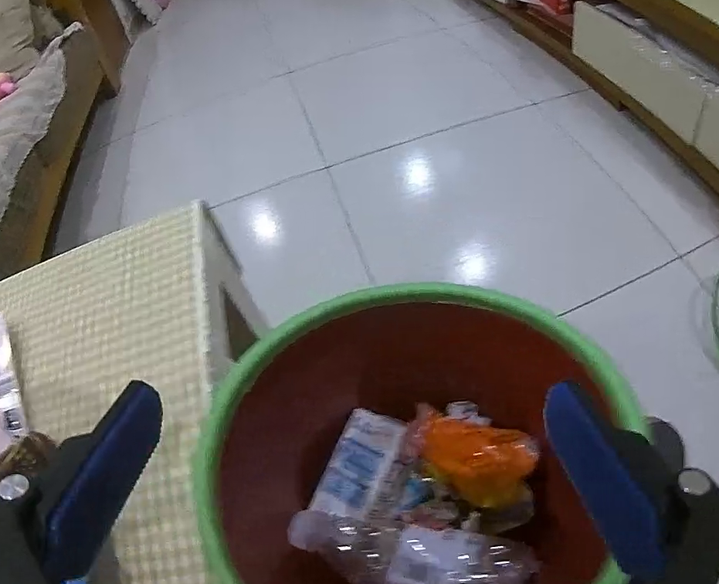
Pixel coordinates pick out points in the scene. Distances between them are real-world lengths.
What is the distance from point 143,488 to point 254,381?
0.111 metres

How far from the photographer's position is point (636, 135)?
1001mm

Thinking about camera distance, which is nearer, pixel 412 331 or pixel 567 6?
pixel 412 331

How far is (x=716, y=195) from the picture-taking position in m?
0.842

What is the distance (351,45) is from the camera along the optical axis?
1.522 m

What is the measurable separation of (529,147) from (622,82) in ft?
1.027

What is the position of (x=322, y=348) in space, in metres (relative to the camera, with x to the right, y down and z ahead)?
(-0.024, 0.036, 0.302)

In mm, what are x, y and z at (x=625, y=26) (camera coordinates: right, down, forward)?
(628, -604, 857)

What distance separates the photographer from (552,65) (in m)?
1.237

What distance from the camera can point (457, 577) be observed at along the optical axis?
0.254 meters

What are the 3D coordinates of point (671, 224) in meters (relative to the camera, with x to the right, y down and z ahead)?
(0.652, -0.127, 0.832)

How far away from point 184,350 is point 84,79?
1.583 m

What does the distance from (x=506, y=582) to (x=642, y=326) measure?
639 millimetres

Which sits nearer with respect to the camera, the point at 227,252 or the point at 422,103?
the point at 227,252

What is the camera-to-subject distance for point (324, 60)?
1483 mm

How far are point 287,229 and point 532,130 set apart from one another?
2.113 feet

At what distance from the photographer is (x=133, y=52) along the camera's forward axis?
6.736 ft

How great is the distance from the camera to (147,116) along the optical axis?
1515mm

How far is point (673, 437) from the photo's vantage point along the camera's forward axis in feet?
1.879

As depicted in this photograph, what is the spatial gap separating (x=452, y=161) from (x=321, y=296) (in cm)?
45.3

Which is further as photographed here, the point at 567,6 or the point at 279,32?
the point at 279,32

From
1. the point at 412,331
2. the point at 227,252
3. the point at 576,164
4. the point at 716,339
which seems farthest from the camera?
the point at 576,164

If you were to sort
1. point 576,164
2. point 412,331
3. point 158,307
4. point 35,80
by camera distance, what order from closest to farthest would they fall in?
point 412,331, point 158,307, point 576,164, point 35,80
